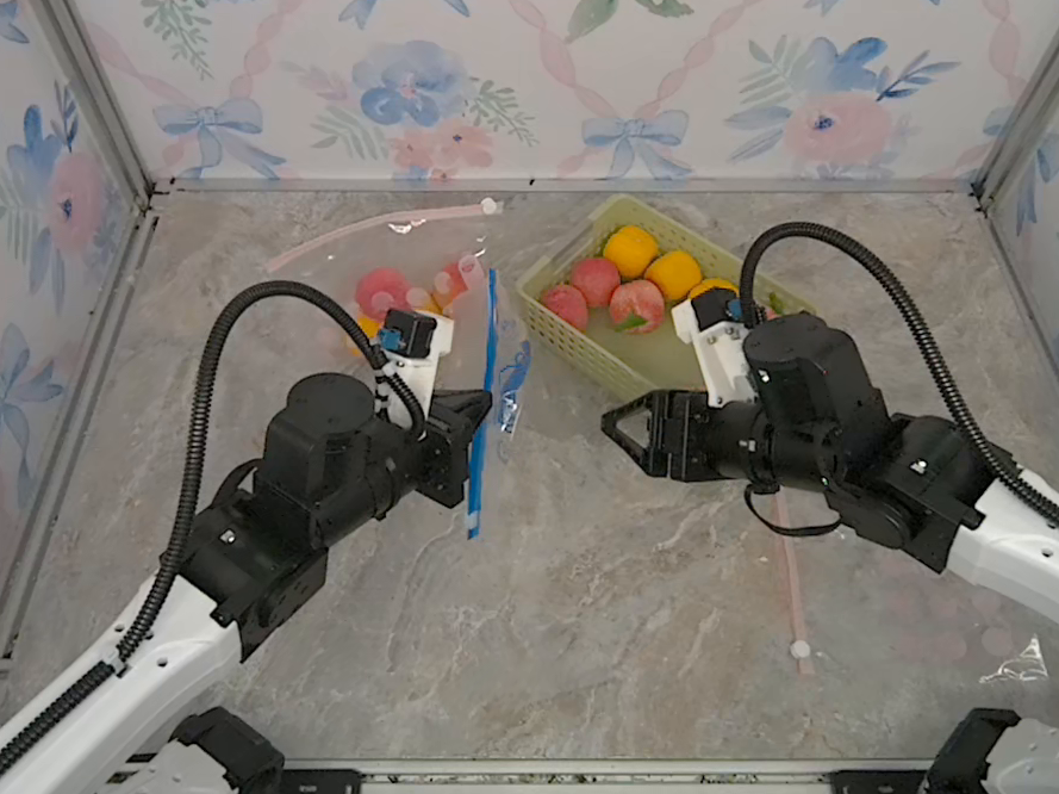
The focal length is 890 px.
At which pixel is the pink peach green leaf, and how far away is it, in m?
(630, 302), 1.029 m
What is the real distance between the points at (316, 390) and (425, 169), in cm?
70.3
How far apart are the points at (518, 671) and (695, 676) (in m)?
0.165
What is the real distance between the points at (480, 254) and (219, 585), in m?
0.525
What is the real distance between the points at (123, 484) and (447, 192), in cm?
54.7
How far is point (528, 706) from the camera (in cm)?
81.7
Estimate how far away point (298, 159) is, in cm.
123.2
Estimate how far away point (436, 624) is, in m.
0.862
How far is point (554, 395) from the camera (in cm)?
102.2
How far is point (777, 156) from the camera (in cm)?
123.1
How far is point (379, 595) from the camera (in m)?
0.877
